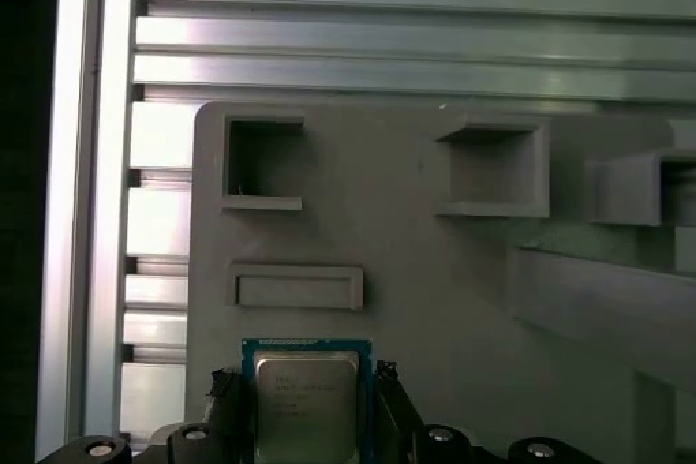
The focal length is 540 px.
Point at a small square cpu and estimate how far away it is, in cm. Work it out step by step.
Location: (307, 382)
Opposite edges: (255, 403), (366, 403)
Apparent size = 366 − 255 = 111 px
Physical size ≈ 2.9 cm
Distance = focal length × physical size ÷ apparent size = 540 × 2.9 ÷ 111 = 14.1 cm
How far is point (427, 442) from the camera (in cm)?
10.7
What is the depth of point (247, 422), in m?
0.140
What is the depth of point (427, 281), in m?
0.239
